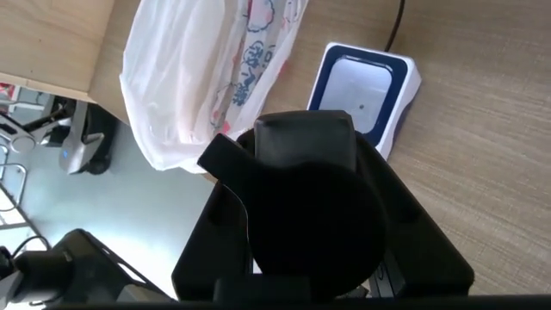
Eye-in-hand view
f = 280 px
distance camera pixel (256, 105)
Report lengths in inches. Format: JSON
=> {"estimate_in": 14}
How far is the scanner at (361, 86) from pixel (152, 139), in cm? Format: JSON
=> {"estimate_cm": 26}
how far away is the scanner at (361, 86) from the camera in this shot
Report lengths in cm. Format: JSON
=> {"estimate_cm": 28}
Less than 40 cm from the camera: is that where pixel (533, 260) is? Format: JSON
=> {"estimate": true}
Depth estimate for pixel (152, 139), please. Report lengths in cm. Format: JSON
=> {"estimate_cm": 36}
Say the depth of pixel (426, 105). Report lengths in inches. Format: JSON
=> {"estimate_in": 12}
